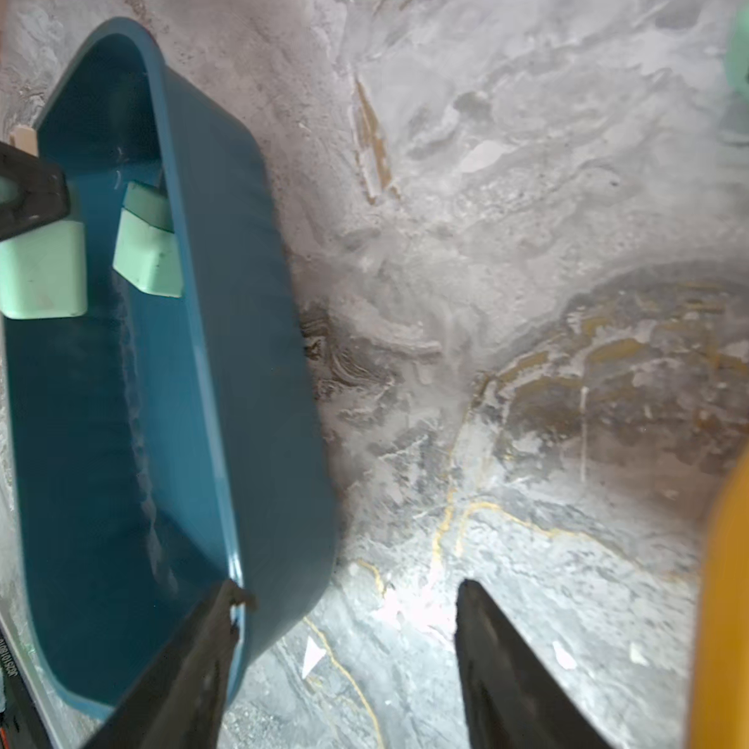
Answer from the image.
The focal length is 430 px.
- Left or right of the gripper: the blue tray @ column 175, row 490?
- I'm going with left.
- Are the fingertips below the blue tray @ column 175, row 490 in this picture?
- Yes.
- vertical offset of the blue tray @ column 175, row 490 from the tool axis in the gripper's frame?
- You'd move 76 mm down.
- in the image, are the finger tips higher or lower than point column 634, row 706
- In the image, the finger tips appear higher than point column 634, row 706.
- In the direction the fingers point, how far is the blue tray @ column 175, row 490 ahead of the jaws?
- 121 mm along the approach axis.
